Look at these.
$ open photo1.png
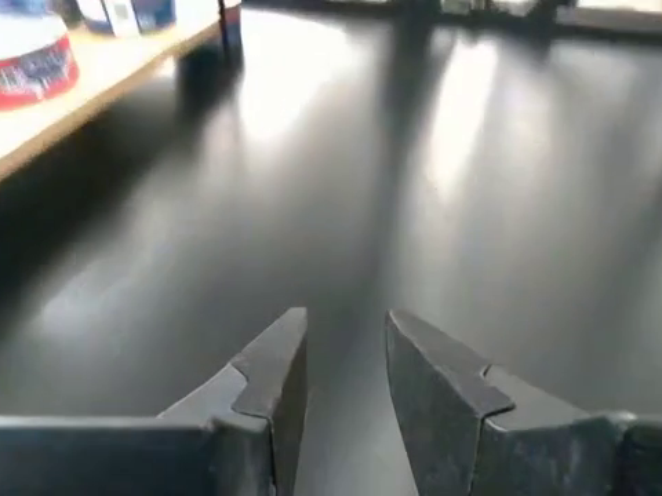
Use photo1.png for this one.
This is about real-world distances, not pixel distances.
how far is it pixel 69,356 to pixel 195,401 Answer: 17.3 centimetres
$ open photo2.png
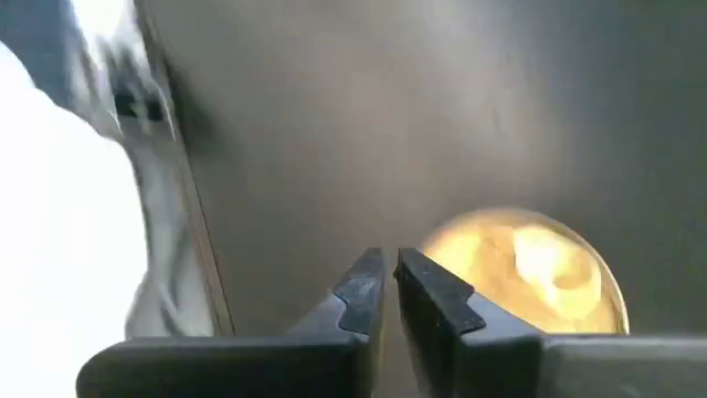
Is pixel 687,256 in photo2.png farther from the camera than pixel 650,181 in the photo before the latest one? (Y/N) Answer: N
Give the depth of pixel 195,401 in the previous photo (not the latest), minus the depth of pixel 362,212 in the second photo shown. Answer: -15.2 centimetres
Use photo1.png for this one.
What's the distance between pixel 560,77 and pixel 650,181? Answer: 16.6 centimetres
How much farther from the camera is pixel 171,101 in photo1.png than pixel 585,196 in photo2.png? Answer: 22.2 centimetres
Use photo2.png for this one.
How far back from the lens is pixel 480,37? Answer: 18.4 centimetres
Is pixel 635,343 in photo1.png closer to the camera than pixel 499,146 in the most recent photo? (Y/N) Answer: N
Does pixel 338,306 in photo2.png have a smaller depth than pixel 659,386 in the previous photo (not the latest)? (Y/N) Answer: Y
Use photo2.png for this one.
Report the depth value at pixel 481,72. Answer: 18.4 centimetres
